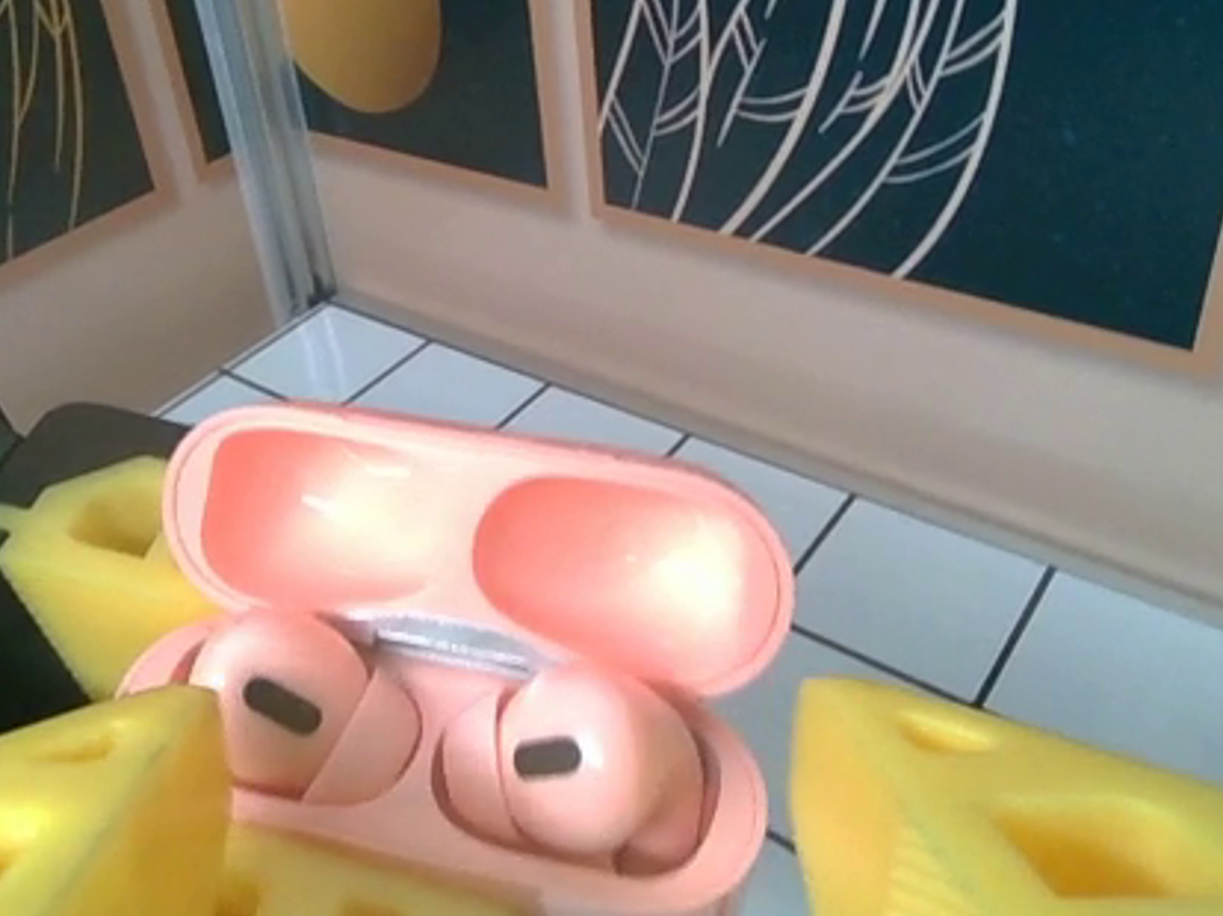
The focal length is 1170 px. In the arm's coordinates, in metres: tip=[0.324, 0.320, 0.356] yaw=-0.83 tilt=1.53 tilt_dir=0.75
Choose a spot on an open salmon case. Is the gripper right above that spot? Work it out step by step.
Open salmon case: at (482, 613)
Going straight down, the gripper lands at: (517, 791)
Offset right in the image ≈ -0.002 m
Offset up in the image ≈ 0.018 m
Image right, in the arm's axes = (cos(yaw), sin(yaw)) = (cos(-0.83), sin(-0.83)) = (0.675, -0.738)
Image up, in the arm's axes = (-sin(yaw), cos(yaw)) = (0.738, 0.675)
Move = offset right * image right + offset up * image up = -0.002 * (0.675, -0.738) + 0.018 * (0.738, 0.675) = (0.012, 0.014) m
Goal = tip + move = (0.324, 0.320) + (0.012, 0.014) = (0.336, 0.334) m
Distance to move = sqrt(0.012^2 + 0.014^2) = 0.018 m
Lined up (within 0.02 m)? 0.018 < 0.02, so yes
